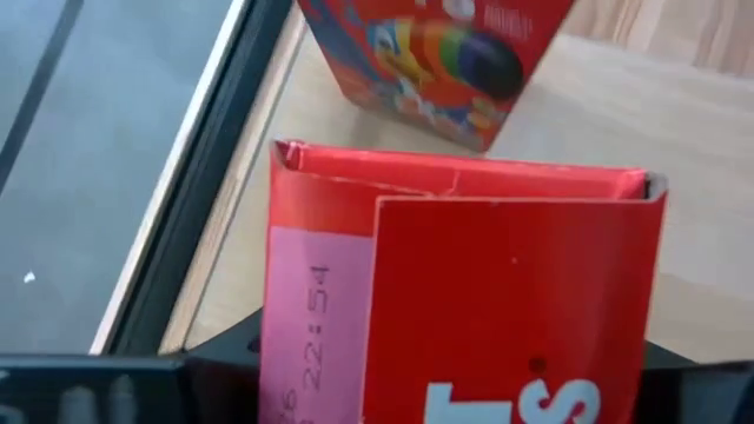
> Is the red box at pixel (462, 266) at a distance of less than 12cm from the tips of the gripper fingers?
yes
